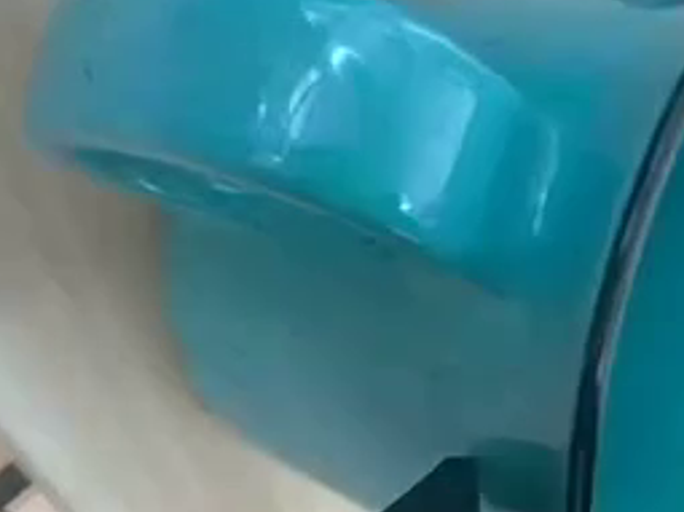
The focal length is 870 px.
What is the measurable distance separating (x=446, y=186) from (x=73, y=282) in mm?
82

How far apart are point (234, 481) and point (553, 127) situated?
0.376ft

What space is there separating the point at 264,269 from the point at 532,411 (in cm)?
5.4

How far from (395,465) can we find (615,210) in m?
0.054

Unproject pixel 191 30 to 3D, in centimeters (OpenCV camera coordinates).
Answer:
(-1.5, -2.3, 9.7)

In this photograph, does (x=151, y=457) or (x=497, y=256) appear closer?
(x=497, y=256)

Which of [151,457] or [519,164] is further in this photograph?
[151,457]

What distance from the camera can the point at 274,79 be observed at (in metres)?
0.092

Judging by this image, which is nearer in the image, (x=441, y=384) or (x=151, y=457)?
(x=441, y=384)

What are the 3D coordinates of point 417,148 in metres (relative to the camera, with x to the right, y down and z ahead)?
(0.008, -0.011, 0.095)

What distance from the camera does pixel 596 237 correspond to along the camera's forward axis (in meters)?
0.093

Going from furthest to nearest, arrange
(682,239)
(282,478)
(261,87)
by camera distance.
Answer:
(282,478) → (682,239) → (261,87)

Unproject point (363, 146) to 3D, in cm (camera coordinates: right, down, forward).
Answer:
(0.3, -1.1, 9.4)

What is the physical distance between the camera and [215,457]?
0.180m

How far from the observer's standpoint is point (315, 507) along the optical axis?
20.1cm

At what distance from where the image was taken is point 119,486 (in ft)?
0.549

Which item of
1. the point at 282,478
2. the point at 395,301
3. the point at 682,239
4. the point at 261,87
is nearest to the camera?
the point at 261,87

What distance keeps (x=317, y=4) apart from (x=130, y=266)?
0.081 metres

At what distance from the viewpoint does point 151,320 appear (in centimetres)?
16.6

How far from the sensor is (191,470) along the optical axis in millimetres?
177

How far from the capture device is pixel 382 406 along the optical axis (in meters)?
0.123

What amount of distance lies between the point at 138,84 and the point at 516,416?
2.21 inches

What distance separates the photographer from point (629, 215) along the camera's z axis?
9.0cm
